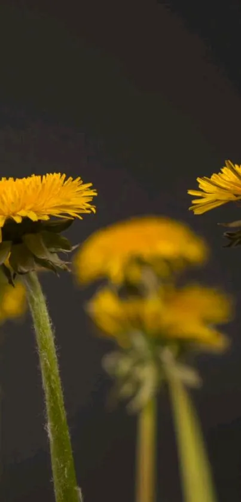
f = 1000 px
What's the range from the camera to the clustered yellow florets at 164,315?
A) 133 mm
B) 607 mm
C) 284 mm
C) 284 mm
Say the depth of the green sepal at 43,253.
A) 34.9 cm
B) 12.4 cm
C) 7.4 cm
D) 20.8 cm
D) 20.8 cm
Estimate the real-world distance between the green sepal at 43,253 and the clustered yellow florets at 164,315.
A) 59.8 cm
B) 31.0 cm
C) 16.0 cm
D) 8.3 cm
D) 8.3 cm
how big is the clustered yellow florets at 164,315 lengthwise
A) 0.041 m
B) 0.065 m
A) 0.041 m
